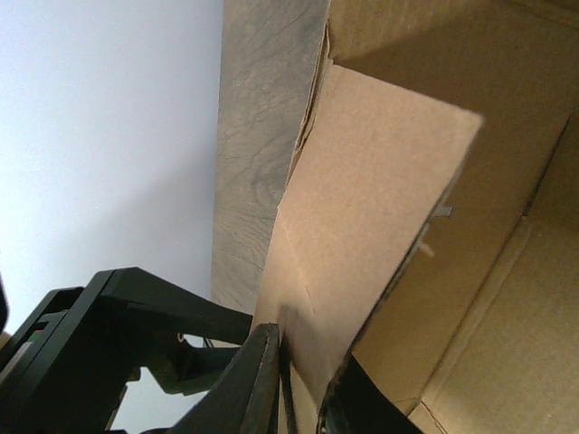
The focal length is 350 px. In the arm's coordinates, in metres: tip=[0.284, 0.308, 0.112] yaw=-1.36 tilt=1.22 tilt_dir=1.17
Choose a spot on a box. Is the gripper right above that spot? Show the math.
Box: pixel (407, 216)
Going straight down, the gripper lands at: (525, 320)
Offset right in the picture ≈ 0.052 m (measured parallel to the ground, though from here the point appears left of the landing spot)
Offset up in the picture ≈ 0.029 m
Picture right, in the arm's axes = (cos(yaw), sin(yaw)) = (cos(-1.36), sin(-1.36)) = (0.209, -0.978)
Picture up, in the arm's axes = (-sin(yaw), cos(yaw)) = (0.978, 0.209)
Move = offset right × picture right + offset up × picture up = 0.052 × (0.209, -0.978) + 0.029 × (0.978, 0.209) = (0.039, -0.045) m
Target = tip + move = (0.284, 0.308) + (0.039, -0.045) = (0.323, 0.263) m
Length of the move = √(0.039² + (-0.045)²) = 0.060 m
Lined up (within 0.02 m)? 0.060 ≥ 0.02, so no
